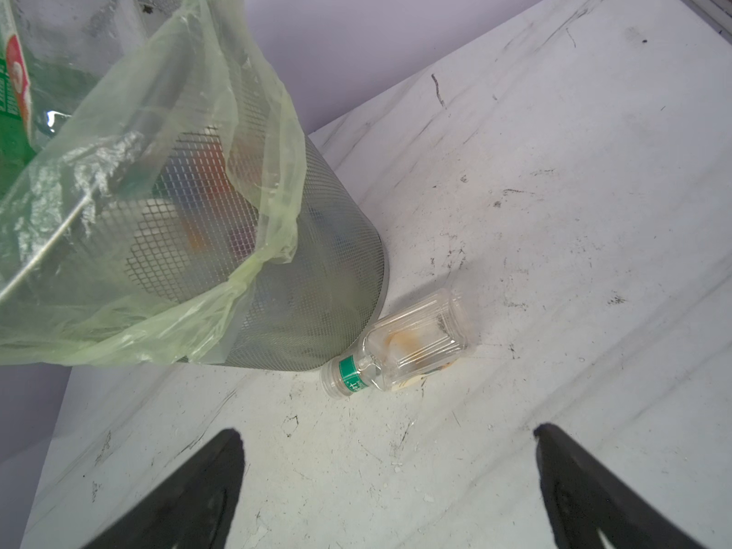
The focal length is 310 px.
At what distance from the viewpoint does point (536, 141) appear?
13.58 inches

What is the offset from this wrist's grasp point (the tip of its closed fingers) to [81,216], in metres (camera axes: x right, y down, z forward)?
(-0.113, -0.069, 0.029)

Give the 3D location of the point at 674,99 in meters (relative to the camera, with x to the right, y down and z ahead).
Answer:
(0.313, -0.167, 0.288)

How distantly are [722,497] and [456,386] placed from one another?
7.36 inches

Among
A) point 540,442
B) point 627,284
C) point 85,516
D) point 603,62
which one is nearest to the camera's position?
point 540,442

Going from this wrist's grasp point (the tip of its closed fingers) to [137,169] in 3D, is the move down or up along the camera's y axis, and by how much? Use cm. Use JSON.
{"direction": "up", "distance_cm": 8.8}

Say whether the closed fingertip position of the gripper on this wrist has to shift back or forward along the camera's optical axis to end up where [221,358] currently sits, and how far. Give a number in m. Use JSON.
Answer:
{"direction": "forward", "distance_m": 0.098}

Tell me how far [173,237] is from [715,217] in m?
0.401

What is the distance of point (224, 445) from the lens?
91 millimetres

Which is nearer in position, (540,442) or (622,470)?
(540,442)

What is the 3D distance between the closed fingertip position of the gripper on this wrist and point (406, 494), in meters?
0.246

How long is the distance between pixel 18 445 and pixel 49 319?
0.715 metres

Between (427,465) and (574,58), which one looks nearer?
(427,465)

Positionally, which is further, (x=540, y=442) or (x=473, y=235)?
(x=473, y=235)

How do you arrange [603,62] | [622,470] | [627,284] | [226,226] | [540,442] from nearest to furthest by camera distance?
[540,442] → [226,226] → [622,470] → [627,284] → [603,62]

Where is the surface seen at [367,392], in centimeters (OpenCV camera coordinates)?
(0.3, 12.2, 34.4)

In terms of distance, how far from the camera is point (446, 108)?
0.428 meters

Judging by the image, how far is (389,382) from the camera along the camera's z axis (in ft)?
0.980

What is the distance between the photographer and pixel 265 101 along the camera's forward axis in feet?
0.584

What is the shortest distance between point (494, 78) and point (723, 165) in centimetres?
26.3

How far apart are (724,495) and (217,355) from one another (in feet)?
1.126

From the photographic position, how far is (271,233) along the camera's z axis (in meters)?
0.173

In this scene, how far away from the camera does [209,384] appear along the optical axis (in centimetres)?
46.4

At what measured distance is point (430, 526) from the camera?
27.4 centimetres

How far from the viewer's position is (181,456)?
44.3cm

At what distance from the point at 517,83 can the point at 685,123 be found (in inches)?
7.20

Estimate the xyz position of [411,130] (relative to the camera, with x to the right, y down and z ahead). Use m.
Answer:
(0.068, -0.199, 0.445)
